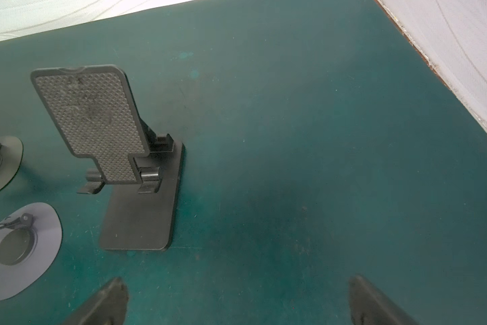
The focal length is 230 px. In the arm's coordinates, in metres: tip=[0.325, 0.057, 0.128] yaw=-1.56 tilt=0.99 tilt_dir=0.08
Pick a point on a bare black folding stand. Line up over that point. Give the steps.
Bare black folding stand: at (99, 122)
Going straight down, the gripper lands at: (246, 295)
Gap right in the image ~ -0.104 m
Gap up in the image ~ 0.107 m
Image right, in the arm's axes = (cos(yaw), sin(yaw)) = (cos(-1.56), sin(-1.56)) = (0.011, -1.000)
Image up, in the arm's axes = (-sin(yaw), cos(yaw)) = (1.000, 0.011)
Move = gap right * image right + gap up * image up = -0.104 * (0.011, -1.000) + 0.107 * (1.000, 0.011) = (0.106, 0.105) m
Goal = tip + move = (0.325, 0.057) + (0.106, 0.105) = (0.431, 0.162) m
Distance to move = sqrt(0.106**2 + 0.105**2) = 0.149 m
Lined up already (within 0.02 m)? 0.149 >= 0.02, so no
